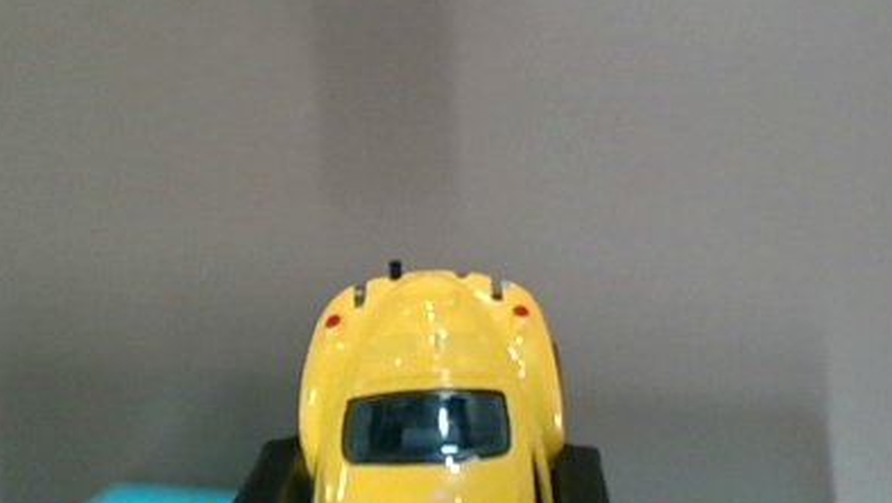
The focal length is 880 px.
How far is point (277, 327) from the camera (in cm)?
34.6
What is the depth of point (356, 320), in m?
0.160
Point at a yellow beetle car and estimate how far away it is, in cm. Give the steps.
Location: (431, 408)
Edge pixels: (314, 494), (550, 488)
Size in pixels = √((550 - 314)² + (494 - 488)²) = 236 px
Physical size ≈ 3.9 cm
Distance from the camera = focal length × physical size / size in pixels = 880 × 3.9 / 236 = 14.5 cm
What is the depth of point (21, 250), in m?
0.349
